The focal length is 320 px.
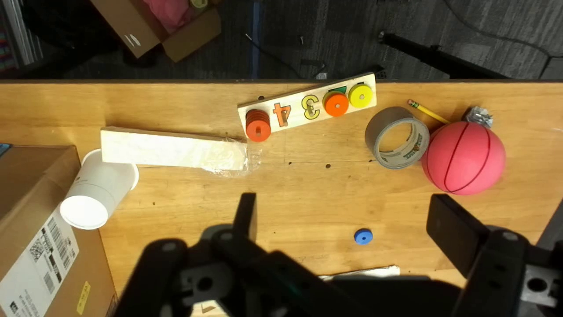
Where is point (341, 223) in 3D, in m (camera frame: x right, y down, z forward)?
(0.117, 0.129, 0.654)

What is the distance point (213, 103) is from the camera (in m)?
0.499

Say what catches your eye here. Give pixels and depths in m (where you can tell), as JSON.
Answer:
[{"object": "upside-down paper cup", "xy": [106, 180], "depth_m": 0.471}, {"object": "wooden counting board", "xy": [296, 110], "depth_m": 0.507}, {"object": "pinkish-red basketball", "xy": [463, 158], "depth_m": 0.489}, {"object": "yellow ring", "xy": [360, 95]}, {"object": "orange ring", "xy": [337, 105]}, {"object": "pale plank", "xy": [162, 145], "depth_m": 0.494}]

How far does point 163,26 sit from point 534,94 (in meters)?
1.161

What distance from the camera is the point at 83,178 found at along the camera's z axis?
1.517 ft

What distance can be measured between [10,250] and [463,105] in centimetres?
66.4

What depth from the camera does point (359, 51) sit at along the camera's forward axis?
1420 millimetres

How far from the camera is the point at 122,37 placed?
1.053 m

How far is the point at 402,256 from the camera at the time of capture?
721 mm

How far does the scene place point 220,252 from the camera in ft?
0.353

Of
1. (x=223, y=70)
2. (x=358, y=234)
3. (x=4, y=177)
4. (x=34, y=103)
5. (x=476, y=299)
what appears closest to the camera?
(x=476, y=299)

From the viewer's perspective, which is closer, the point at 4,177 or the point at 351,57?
the point at 4,177

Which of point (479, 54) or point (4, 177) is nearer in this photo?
point (4, 177)

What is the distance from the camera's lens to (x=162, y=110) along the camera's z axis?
498 mm

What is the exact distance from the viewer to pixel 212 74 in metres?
1.411

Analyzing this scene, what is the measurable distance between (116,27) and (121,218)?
2.400 ft

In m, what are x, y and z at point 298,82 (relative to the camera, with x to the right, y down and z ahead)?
(0.024, -0.121, 0.503)

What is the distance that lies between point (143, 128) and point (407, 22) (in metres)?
1.268
